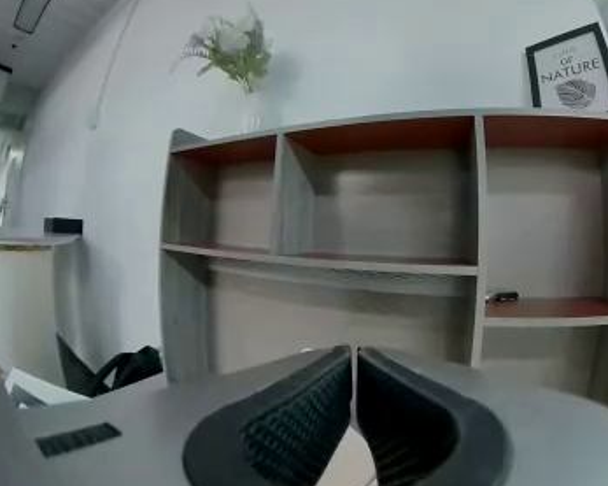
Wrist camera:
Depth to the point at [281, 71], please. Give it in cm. The distance between the lens and the point at [281, 71] is 61.2 centimeters.
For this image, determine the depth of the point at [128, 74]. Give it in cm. Looking through the camera, the point at [128, 74] is about 105.9 centimeters away.
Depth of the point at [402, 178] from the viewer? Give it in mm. Measured from the camera, the point at [402, 178] is 463 millimeters away.
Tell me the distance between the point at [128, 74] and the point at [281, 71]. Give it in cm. In the real scene, the point at [128, 74] and the point at [281, 71] are separated by 99.0 centimeters, point to point.
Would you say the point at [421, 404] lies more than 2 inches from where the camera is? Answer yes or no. Yes
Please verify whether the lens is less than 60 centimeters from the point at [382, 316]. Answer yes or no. Yes
